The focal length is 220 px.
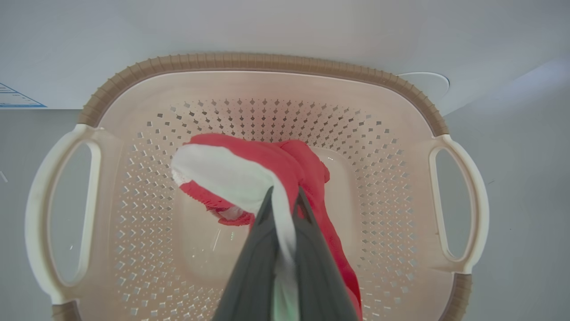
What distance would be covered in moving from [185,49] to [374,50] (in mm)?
168

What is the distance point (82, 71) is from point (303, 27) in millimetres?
214

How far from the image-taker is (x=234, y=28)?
0.165m

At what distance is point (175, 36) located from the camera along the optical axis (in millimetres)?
169

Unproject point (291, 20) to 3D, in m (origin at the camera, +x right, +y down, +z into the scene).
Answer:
(0.005, -0.114, 0.161)

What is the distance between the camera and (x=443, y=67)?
224 millimetres

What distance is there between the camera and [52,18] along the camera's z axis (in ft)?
0.462

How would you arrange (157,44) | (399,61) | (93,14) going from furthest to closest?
1. (399,61)
2. (157,44)
3. (93,14)

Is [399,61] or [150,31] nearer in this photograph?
[150,31]

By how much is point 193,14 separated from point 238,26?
0.105 feet

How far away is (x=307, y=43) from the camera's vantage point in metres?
0.185

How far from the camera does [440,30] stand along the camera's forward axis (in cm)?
17.3

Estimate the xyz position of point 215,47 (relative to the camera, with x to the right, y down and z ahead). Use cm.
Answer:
(-5.9, -10.7, 18.3)

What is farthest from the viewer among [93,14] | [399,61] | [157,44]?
[399,61]

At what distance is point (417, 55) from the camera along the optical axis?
20.5cm

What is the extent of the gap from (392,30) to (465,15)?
54mm

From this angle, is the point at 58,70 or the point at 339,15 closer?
the point at 339,15

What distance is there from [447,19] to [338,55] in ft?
0.286

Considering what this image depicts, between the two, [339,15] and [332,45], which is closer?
[339,15]

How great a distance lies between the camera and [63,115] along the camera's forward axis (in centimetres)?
28.2

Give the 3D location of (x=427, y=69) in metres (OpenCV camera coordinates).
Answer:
(0.152, -0.110, 0.227)

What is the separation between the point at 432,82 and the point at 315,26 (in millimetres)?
172

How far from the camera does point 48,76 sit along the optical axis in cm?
20.2
